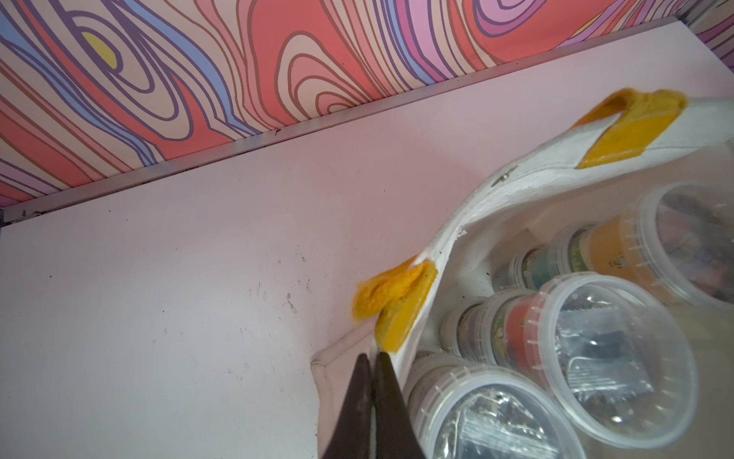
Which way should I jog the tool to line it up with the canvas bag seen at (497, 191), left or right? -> right
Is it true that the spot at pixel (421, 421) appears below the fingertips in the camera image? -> yes
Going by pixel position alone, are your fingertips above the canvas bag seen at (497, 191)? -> no
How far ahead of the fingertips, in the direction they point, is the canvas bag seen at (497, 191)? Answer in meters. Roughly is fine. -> 0.05
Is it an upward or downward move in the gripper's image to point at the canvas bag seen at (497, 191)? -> up
